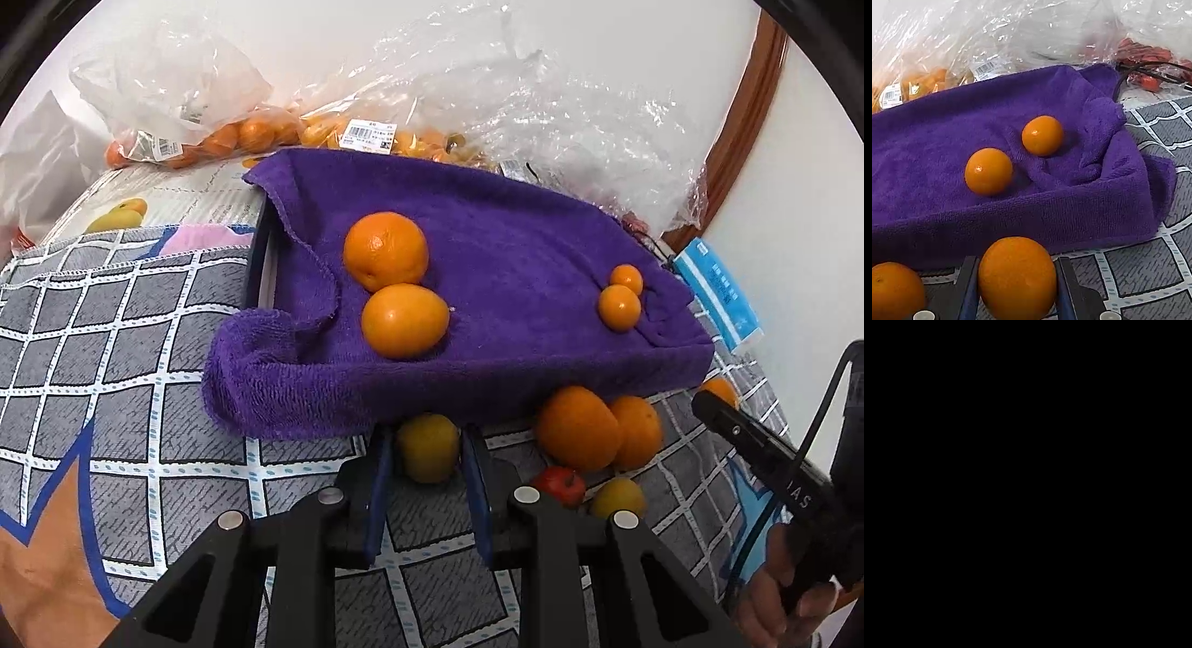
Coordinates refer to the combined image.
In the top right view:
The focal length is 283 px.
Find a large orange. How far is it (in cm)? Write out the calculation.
Location: (1017, 279)
Endpoints: (978, 280), (1056, 280)
Span in pixels = 1056 - 978 = 78 px
True span ≈ 3.0 cm
Depth = focal length · true span / span in pixels = 283 · 3.0 / 78 = 10.9 cm
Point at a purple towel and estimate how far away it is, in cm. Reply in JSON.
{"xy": [929, 156], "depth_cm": 26.2}
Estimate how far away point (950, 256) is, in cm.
15.8
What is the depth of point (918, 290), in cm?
14.1
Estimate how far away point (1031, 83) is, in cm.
29.5
